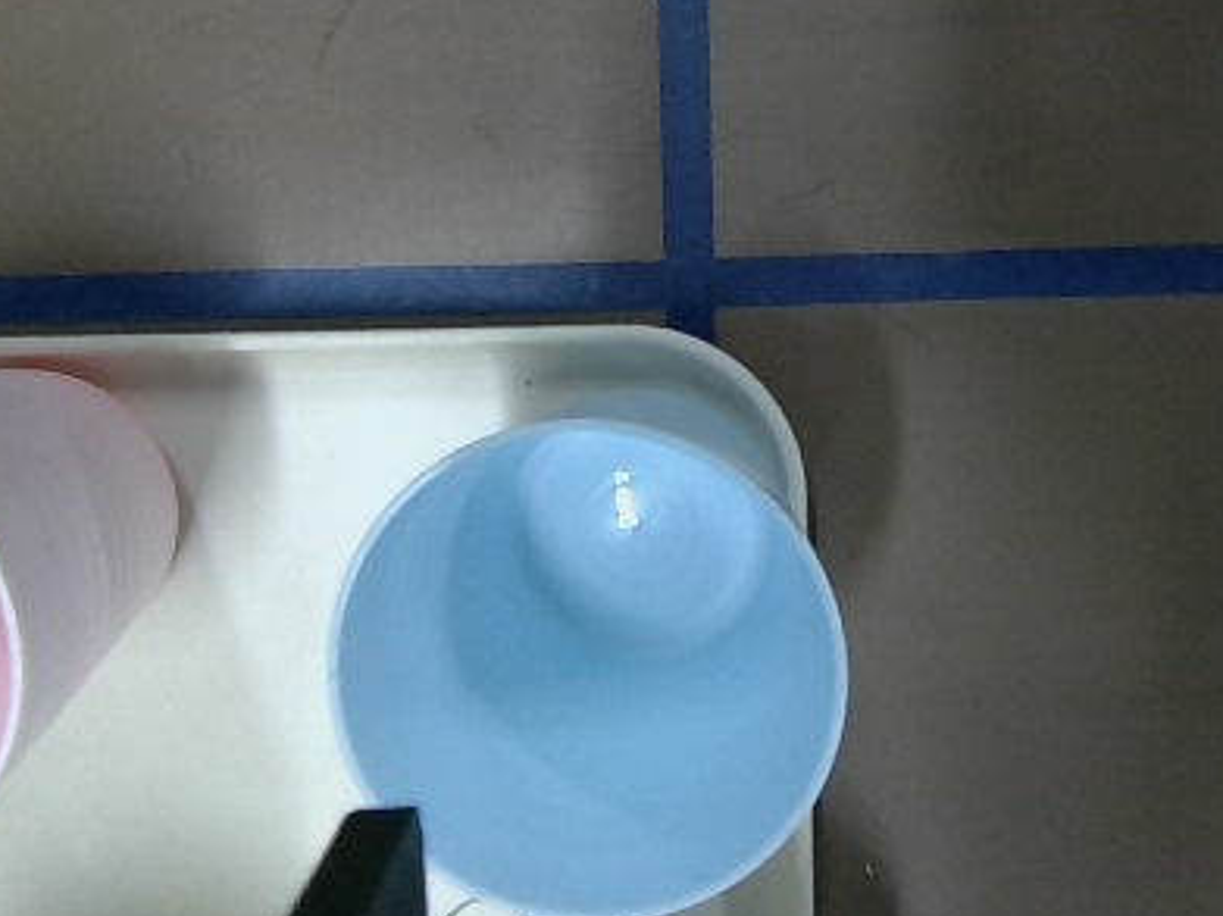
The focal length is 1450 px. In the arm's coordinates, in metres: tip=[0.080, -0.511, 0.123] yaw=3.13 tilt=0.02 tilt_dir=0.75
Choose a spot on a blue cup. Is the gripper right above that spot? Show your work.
Blue cup: at (589, 654)
Where the gripper would land: (854, 635)
Gap right in the image ≈ -0.048 m
Gap up in the image ≈ -0.020 m
Image right, in the arm's axes = (cos(yaw), sin(yaw)) = (cos(3.13), sin(3.13)) = (-1.000, 0.012)
Image up, in the arm's axes = (-sin(yaw), cos(yaw)) = (-0.012, -1.000)
Move = gap right × image right + gap up × image up = -0.048 × (-1.000, 0.012) + (-0.020) × (-0.012, -1.000) = (0.048, 0.019) m
New position = tip + move = (0.080, -0.511) + (0.048, 0.019) = (0.128, -0.492) m
Distance to move = √(0.048² + 0.019²) = 0.052 m
Lined up (within 0.02 m)? 0.052 ≥ 0.02, so no
